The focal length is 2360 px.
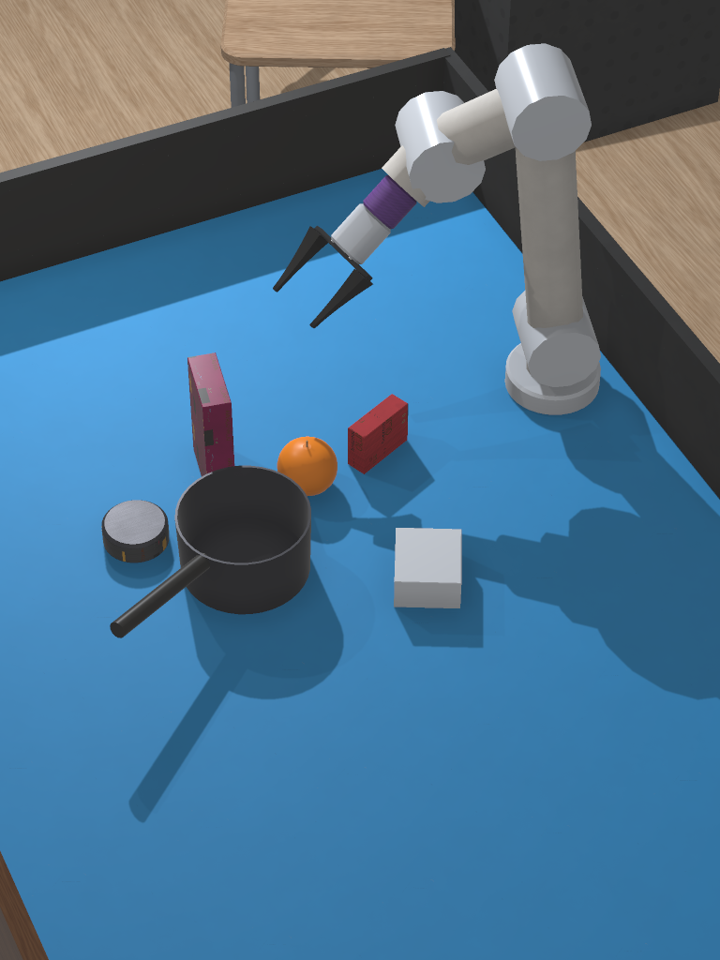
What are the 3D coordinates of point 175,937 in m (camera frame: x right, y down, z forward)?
(-0.204, 0.507, 2.618)

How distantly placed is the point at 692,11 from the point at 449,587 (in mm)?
2283

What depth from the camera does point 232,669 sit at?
2885 millimetres

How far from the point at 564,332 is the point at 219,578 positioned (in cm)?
57.8

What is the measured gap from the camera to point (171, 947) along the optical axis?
260.8 centimetres

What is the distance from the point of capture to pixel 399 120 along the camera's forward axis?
304.1 centimetres

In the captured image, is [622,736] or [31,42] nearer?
[622,736]

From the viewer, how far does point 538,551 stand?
302.2 cm

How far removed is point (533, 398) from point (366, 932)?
2.814ft

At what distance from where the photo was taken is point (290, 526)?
9.960ft

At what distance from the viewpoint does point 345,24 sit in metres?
4.47

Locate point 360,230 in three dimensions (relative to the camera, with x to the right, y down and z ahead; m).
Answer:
(0.001, -0.321, 3.032)

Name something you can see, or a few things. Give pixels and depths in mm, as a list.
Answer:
- can (135, 531): 2998 mm

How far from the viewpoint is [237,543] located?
119.12 inches

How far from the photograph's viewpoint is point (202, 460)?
3.06m

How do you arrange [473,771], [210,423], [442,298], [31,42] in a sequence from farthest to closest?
[31,42] → [442,298] → [210,423] → [473,771]

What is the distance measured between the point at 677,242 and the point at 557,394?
5.414ft

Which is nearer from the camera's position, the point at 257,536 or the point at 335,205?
the point at 257,536
